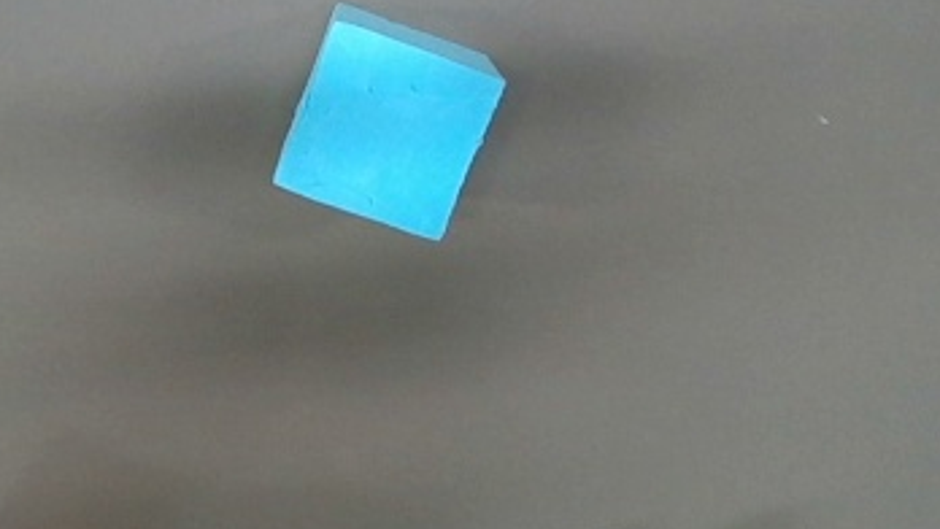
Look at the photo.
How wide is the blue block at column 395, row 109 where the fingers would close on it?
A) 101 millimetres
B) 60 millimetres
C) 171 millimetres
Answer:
B)
